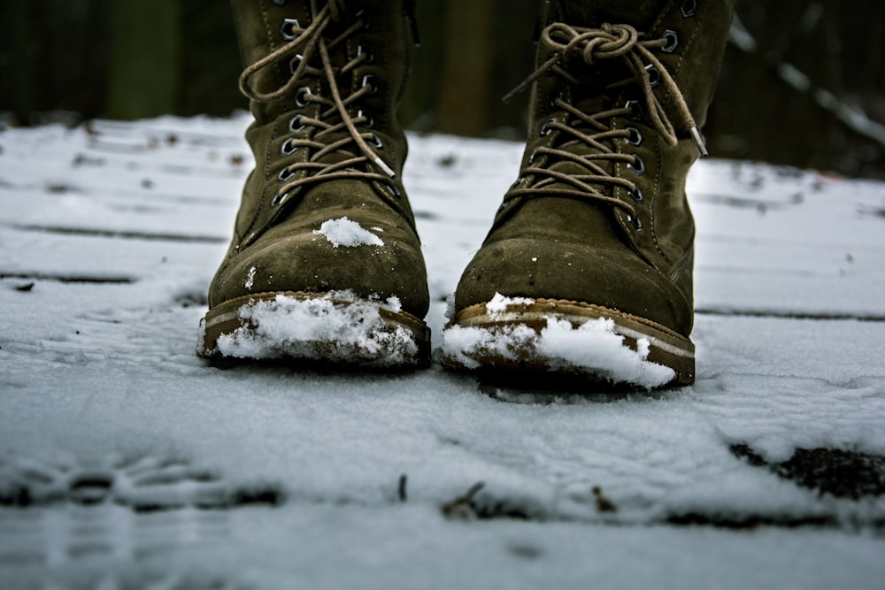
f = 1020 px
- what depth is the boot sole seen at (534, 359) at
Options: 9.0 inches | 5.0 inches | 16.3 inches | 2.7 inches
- 16.3 inches
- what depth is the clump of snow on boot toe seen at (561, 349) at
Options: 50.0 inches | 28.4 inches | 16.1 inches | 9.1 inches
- 16.1 inches
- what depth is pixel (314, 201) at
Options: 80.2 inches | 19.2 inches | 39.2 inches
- 19.2 inches
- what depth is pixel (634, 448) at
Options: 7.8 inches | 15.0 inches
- 15.0 inches
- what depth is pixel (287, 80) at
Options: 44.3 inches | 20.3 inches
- 20.3 inches
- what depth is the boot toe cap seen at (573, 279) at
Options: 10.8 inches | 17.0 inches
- 17.0 inches
